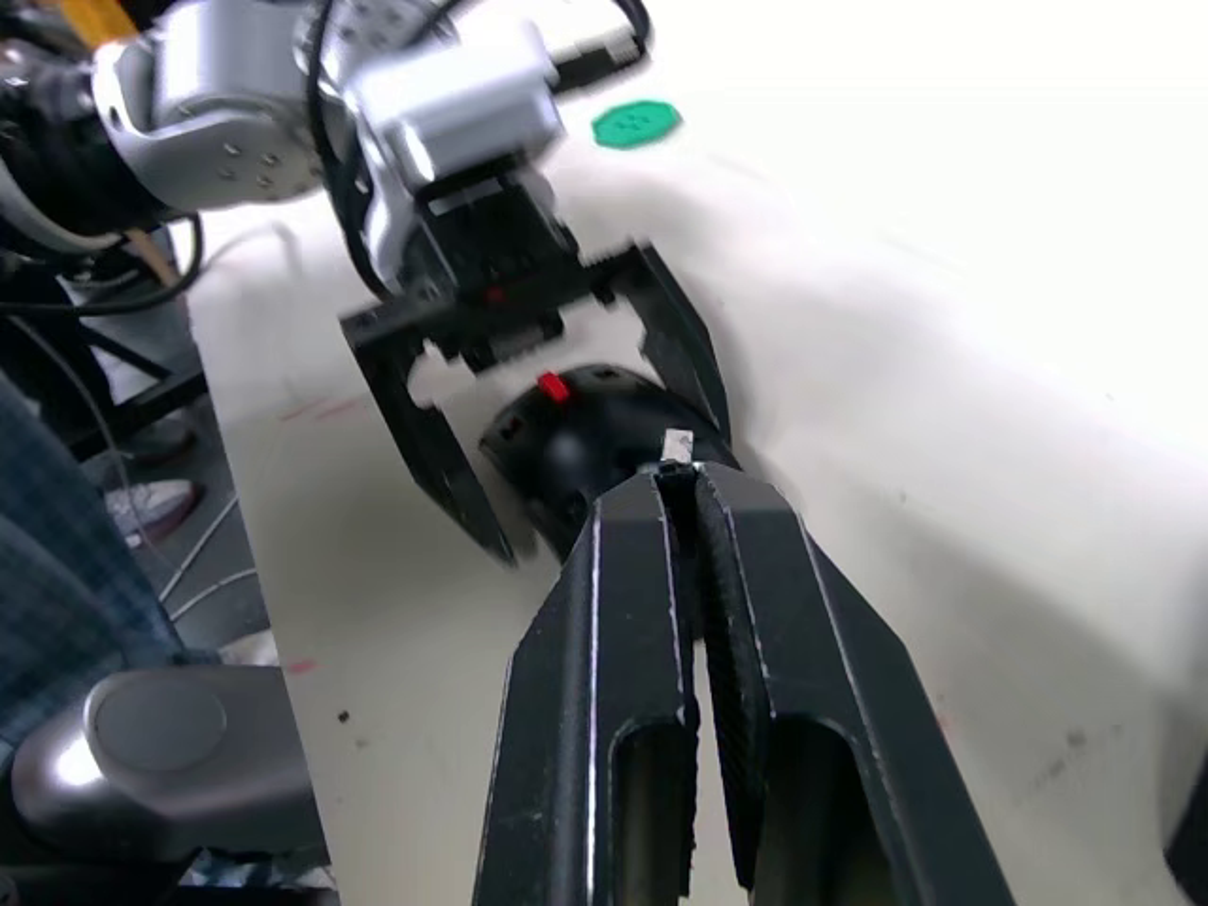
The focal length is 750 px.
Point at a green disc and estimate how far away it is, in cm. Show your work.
Location: (635, 123)
Endpoints: (596, 135), (675, 112)
Size in the image = √((675 - 596)² + (135 - 112)²) = 82 px
Physical size ≈ 4.4 cm
Distance = focal length × physical size / size in the image = 750 × 4.4 / 82 = 40.2 cm
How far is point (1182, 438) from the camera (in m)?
0.203
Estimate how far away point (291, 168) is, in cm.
27.4
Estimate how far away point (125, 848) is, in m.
0.330
